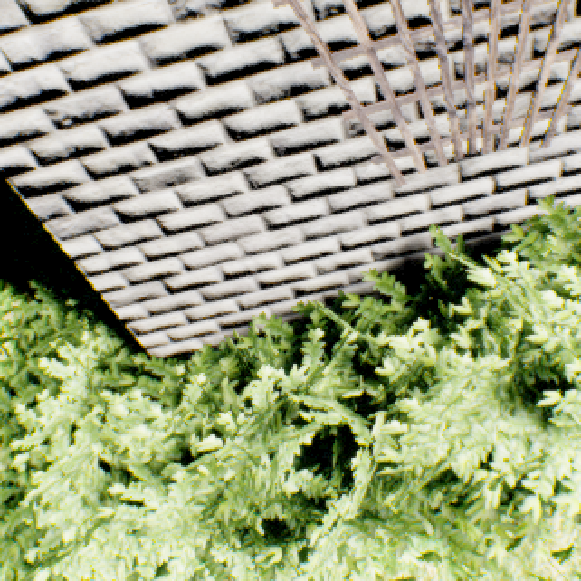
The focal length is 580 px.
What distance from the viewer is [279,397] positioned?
8.15 ft

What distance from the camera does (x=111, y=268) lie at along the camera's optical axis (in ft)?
7.77

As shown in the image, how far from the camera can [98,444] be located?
2.80 metres

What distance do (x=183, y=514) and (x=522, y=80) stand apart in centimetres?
212

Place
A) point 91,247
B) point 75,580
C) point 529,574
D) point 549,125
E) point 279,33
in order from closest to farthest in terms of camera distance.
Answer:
point 279,33 → point 549,125 → point 91,247 → point 529,574 → point 75,580

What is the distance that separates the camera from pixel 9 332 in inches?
148

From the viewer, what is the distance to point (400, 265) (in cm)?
256

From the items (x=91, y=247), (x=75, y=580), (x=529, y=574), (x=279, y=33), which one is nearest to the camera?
(x=279, y=33)

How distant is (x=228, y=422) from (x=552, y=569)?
4.60 ft

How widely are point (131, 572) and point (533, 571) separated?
172 cm

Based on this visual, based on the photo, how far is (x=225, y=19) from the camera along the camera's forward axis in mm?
1563

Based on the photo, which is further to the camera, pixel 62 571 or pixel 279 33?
pixel 62 571

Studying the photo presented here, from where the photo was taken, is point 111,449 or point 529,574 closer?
point 529,574

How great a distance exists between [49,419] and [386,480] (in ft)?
5.75

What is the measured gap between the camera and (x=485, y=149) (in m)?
2.03

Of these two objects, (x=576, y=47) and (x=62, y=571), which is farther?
(x=62, y=571)

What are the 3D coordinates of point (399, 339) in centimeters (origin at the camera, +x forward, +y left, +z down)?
(230, -42, 17)

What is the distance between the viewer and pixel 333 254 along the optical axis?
2.45 metres

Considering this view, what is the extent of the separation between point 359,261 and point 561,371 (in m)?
0.88

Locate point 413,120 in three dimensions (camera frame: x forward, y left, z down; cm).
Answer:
(193, -42, -59)

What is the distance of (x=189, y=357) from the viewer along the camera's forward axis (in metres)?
3.14

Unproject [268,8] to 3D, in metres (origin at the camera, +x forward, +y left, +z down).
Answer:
(1.55, 0.06, -0.81)

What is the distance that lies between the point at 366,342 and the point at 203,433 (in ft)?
2.56
